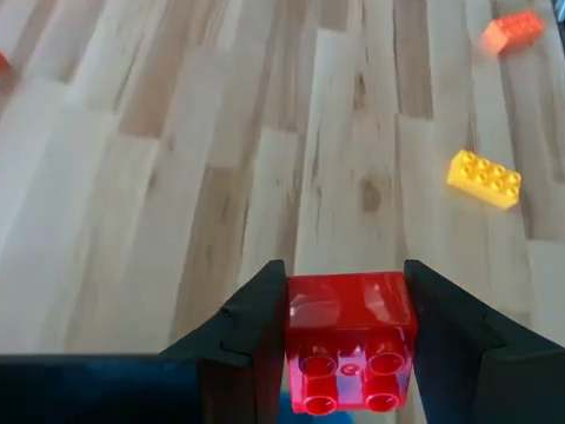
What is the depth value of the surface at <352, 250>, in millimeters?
321 millimeters.

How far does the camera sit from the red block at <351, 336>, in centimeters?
I'd estimate 8.7 centimeters.

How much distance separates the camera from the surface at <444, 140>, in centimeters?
Somewhere near 37.5 centimeters.

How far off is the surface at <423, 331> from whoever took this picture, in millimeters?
About 80 millimeters.

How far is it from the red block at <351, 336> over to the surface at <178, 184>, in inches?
10.6 inches or so.

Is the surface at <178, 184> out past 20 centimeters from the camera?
yep

